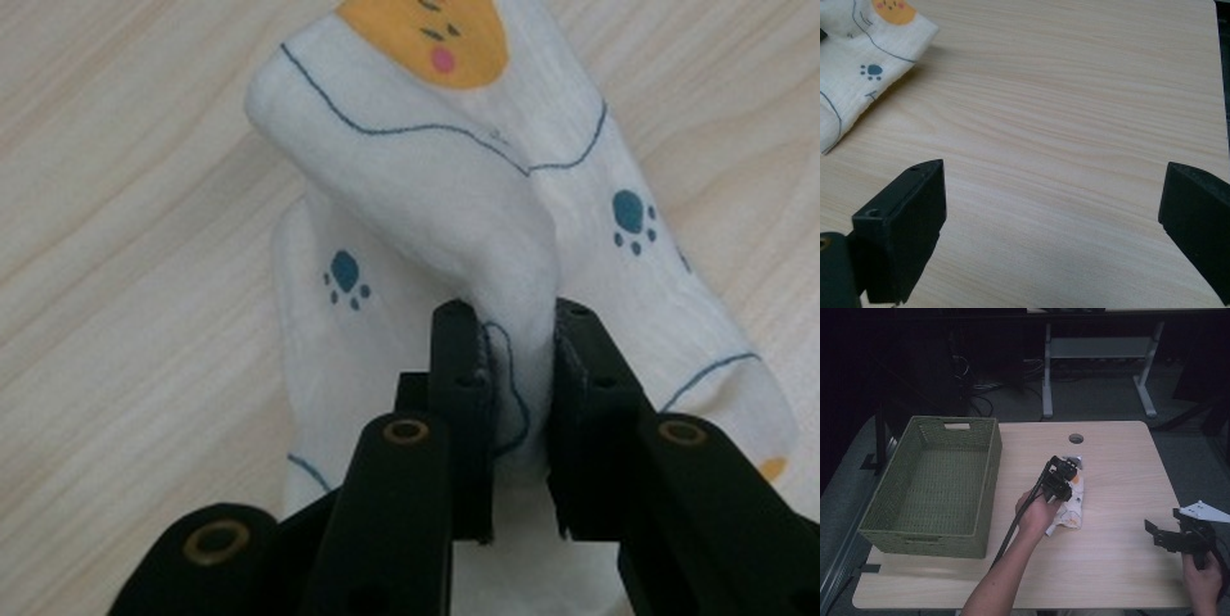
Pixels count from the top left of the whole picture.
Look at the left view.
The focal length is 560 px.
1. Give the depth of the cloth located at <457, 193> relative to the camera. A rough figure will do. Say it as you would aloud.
nine centimetres
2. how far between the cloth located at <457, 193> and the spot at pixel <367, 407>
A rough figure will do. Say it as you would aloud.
six centimetres
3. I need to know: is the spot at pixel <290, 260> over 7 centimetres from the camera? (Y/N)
Y
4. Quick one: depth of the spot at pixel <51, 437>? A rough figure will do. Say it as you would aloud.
seventeen centimetres
